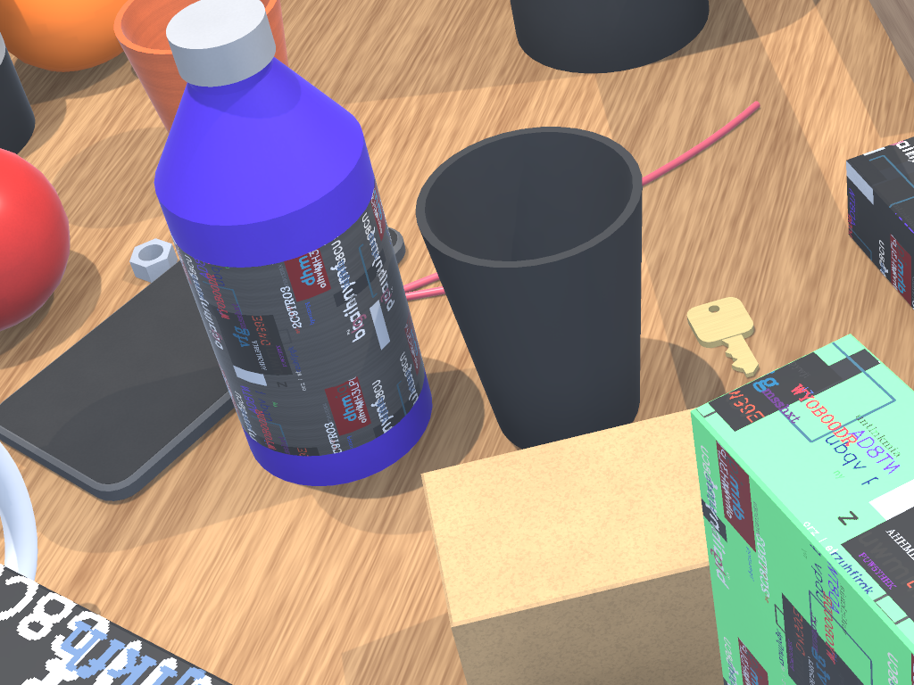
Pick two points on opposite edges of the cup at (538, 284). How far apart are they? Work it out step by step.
Real size ≈ 6.1 cm
Edges: (450, 306), (640, 260)
Size in the image = √((640 - 450)² + (306 - 260)²) = 195 px
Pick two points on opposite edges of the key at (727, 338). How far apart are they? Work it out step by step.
Real size ≈ 1.7 cm
Edges: (710, 347), (753, 326)
Size in the image = √((753 - 710)² + (347 - 326)²) = 48 px
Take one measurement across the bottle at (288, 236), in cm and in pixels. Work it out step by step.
Real size ≈ 6.5 cm
Edges: (185, 271), (381, 206)
Size in the image = √((381 - 185)² + (271 - 206)²) = 206 px
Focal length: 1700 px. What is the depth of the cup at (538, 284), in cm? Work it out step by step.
Depth = focal length · real size / size in the image = 1700 · 6.1 / 195 = 53.2 cm
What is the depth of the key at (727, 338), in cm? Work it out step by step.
Depth = focal length · real size / size in the image = 1700 · 1.7 / 48 = 60.2 cm
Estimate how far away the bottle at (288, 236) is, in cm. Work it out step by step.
Depth = focal length · real size / size in the image = 1700 · 6.5 / 206 = 53.6 cm
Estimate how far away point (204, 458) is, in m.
0.60
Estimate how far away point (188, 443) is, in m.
0.61
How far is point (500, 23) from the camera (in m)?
0.79
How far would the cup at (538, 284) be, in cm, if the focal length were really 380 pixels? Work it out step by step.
Depth = focal length · real size / size in the image = 380 · 6.1 / 195 = 11.9 cm
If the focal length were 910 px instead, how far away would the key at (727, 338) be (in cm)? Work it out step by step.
Depth = focal length · real size / size in the image = 910 · 1.7 / 48 = 32.2 cm
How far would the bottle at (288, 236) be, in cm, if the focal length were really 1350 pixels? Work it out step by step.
Depth = focal length · real size / size in the image = 1350 · 6.5 / 206 = 42.6 cm
